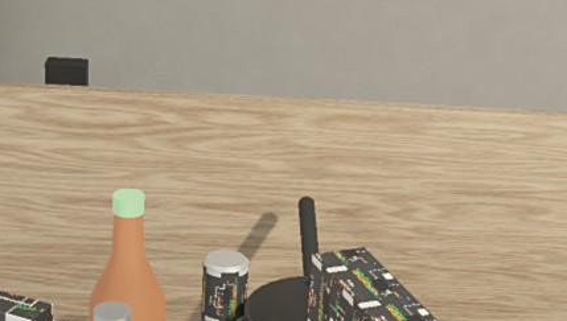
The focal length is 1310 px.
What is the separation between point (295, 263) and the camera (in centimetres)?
183.7

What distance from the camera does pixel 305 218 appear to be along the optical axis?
1.674 metres

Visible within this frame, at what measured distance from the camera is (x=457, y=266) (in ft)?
6.048

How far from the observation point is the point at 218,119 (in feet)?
5.742
